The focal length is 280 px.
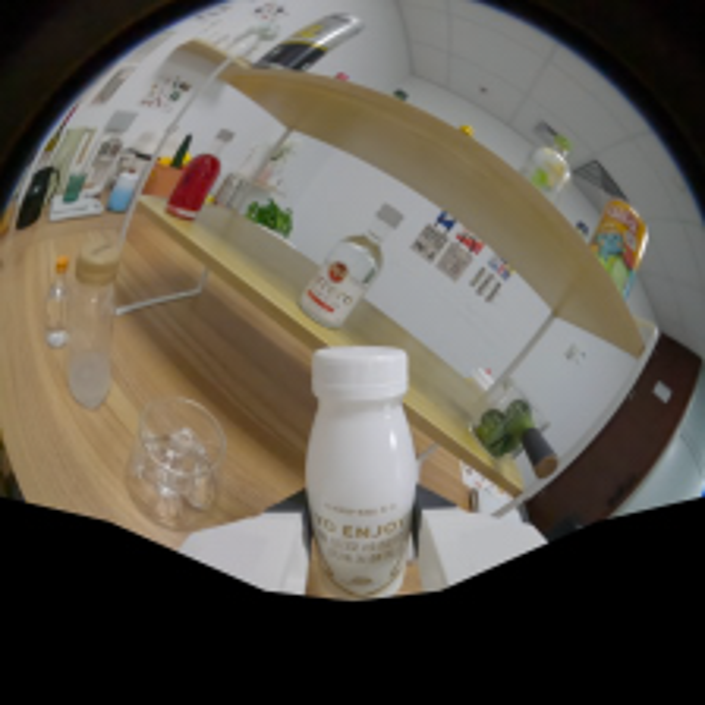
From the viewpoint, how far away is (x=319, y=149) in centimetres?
154.2

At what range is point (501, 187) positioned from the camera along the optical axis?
0.459 ft

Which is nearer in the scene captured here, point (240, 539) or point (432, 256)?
point (240, 539)

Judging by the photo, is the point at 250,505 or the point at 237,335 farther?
the point at 237,335

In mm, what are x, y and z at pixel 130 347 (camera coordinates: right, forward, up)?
(-260, 243, 8)

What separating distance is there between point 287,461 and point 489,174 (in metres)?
0.322

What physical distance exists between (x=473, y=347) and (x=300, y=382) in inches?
72.16

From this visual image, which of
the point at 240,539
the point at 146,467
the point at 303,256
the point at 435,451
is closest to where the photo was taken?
the point at 240,539

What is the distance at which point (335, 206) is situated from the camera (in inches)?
73.03

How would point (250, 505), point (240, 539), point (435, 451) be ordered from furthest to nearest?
point (435, 451), point (250, 505), point (240, 539)

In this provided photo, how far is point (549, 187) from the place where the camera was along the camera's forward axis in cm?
12.5

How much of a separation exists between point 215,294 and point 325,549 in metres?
0.476

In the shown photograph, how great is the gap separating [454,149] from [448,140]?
0.033ft

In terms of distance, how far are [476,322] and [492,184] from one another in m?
1.932

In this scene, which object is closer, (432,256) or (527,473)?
(432,256)

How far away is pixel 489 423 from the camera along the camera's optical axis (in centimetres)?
20.2

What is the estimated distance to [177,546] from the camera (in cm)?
13.4

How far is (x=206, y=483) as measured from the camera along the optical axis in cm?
14.3

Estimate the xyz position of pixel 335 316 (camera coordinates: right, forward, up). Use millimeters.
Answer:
(-12, 194, 27)

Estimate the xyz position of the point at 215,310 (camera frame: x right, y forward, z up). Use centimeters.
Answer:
(-23.0, 41.8, 7.5)

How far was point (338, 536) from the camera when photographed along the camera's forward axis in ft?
0.309

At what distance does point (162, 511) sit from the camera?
0.436 feet

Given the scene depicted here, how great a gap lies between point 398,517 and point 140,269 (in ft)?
1.693
